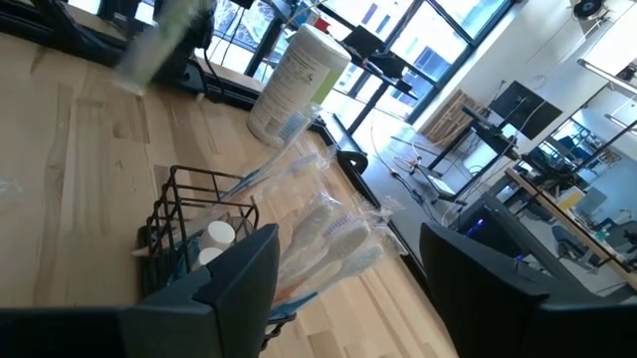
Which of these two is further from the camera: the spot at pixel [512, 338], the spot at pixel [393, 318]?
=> The spot at pixel [393, 318] is further away.
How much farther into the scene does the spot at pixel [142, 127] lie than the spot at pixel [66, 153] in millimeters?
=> The spot at pixel [142, 127] is 102 millimetres farther back.
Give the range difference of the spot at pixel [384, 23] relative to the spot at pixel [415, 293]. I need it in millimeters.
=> About 3354 millimetres.
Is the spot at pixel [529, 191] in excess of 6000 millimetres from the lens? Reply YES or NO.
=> NO
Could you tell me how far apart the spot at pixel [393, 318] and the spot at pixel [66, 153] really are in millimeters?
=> 451 millimetres
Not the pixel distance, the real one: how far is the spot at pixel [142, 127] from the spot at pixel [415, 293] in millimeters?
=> Approximately 487 millimetres.
